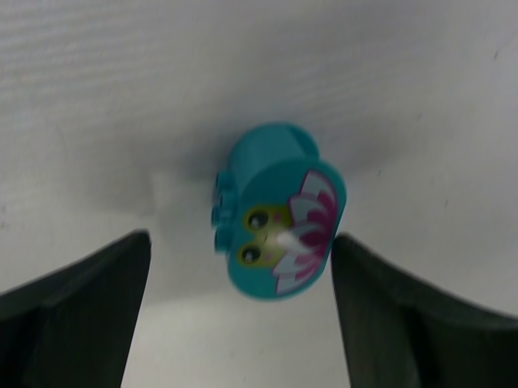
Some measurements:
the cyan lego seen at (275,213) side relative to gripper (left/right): right
